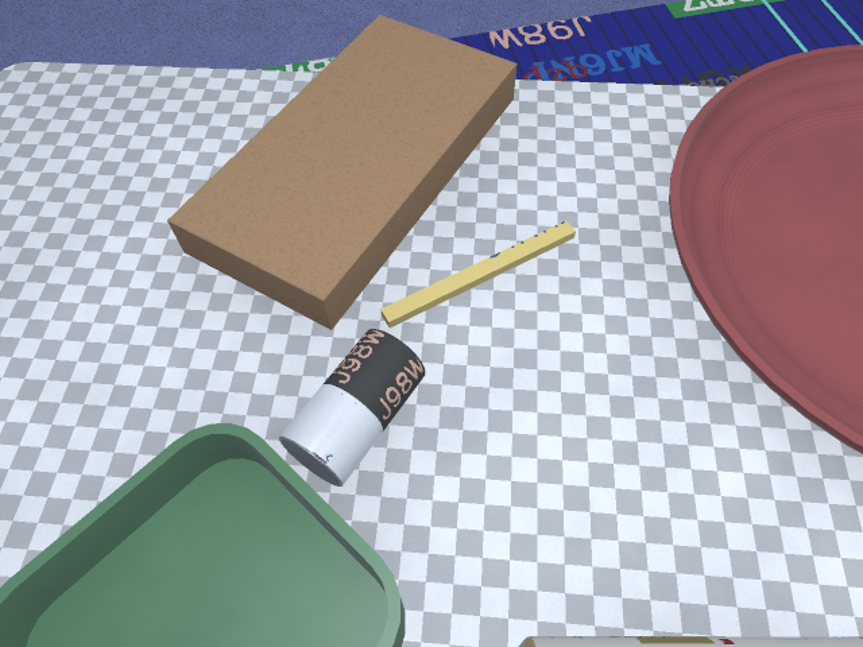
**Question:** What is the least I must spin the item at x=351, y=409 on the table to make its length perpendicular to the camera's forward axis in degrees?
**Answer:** 56

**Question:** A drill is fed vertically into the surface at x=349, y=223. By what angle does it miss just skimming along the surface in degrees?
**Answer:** 90

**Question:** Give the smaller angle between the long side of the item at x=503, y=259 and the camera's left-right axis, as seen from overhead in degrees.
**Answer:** 30

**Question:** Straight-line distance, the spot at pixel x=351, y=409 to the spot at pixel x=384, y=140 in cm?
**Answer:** 16

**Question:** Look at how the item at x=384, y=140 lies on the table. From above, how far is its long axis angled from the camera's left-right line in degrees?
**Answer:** 59

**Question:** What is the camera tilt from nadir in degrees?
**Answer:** 32

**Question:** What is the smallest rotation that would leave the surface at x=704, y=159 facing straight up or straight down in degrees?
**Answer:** 28

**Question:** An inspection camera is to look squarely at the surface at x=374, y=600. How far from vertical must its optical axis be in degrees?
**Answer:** 0

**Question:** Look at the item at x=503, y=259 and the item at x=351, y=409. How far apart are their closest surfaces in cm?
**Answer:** 2

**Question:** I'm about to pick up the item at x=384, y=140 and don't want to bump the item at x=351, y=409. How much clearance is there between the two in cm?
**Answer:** 2

